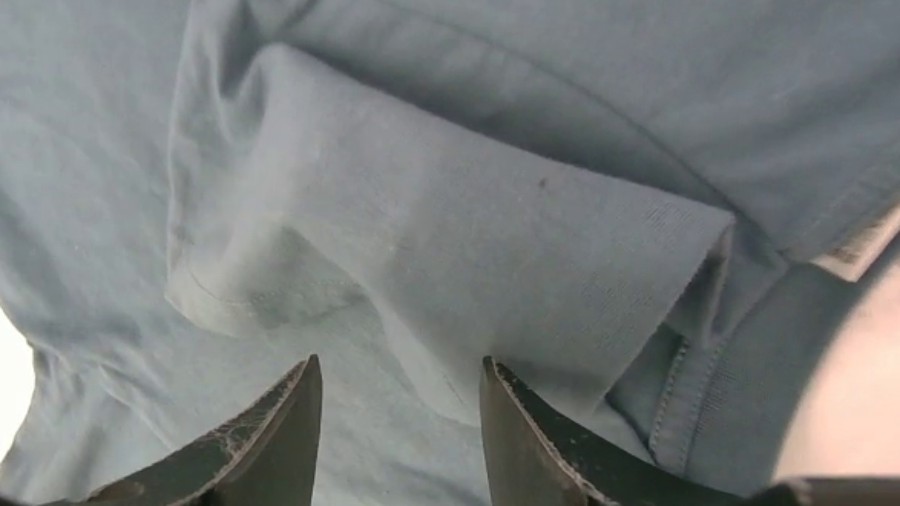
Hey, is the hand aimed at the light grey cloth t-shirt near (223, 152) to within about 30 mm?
no
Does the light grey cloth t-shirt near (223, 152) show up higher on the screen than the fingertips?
yes
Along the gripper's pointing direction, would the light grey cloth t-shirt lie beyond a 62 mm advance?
yes
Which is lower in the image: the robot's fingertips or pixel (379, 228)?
the robot's fingertips
